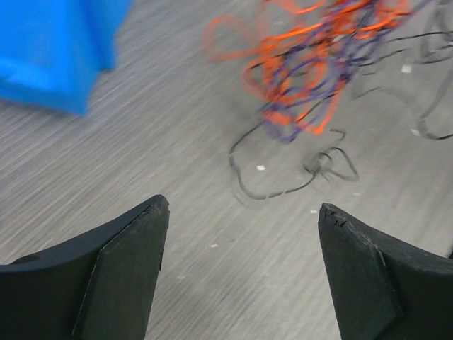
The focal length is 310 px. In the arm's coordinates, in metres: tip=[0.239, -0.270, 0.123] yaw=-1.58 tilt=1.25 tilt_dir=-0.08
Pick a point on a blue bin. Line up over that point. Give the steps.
Blue bin: pixel (31, 46)
Where the gripper would land: (215, 240)
Gap right in the image ~ -0.145 m
Gap up in the image ~ 0.126 m
Image right, in the arm's axes = (cos(yaw), sin(yaw)) = (cos(-1.58), sin(-1.58)) = (-0.009, -1.000)
Image up, in the arm's axes = (-sin(yaw), cos(yaw)) = (1.000, -0.009)
Move = gap right * image right + gap up * image up = -0.145 * (-0.009, -1.000) + 0.126 * (1.000, -0.009) = (0.127, 0.144) m
New position = tip + move = (0.239, -0.270) + (0.127, 0.144) = (0.366, -0.126) m
Length of the move = sqrt(0.127**2 + 0.144**2) = 0.192 m
Lined up before the move (within 0.02 m)? 0.192 >= 0.02, so no
